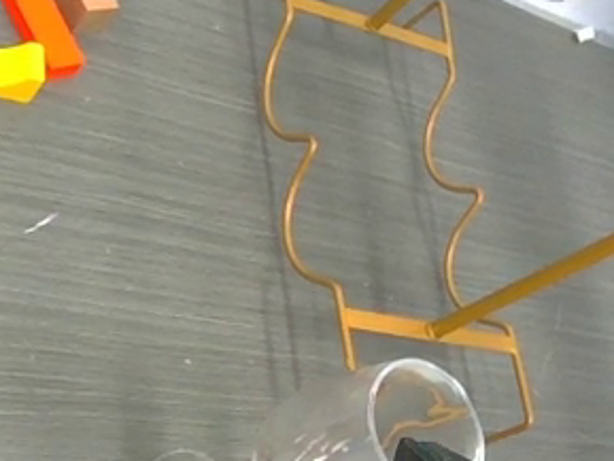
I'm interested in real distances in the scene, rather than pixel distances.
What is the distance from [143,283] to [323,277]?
0.458ft

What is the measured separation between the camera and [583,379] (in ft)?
2.453

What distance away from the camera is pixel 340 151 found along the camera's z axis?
2.238ft

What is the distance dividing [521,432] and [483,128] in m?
0.260

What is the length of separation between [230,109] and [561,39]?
443 millimetres

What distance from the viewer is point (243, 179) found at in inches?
23.99

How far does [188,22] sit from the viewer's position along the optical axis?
641mm

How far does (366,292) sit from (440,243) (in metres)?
0.096

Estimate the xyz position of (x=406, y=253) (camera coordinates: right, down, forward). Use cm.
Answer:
(6.7, 1.8, 67.9)

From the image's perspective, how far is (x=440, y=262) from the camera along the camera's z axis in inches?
27.55

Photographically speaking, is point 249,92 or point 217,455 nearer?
point 217,455

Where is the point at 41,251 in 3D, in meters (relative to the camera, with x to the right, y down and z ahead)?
(-0.146, 0.011, 0.490)

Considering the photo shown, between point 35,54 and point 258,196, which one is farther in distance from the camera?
point 258,196

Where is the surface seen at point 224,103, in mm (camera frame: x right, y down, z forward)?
(-58, -84, 629)

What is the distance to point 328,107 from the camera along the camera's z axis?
693mm

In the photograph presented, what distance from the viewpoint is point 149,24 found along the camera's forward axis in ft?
2.022

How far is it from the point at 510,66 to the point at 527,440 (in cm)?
35.2

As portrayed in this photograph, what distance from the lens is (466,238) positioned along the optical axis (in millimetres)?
730

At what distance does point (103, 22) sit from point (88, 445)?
26.9cm

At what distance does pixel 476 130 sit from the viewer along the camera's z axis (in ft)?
2.619
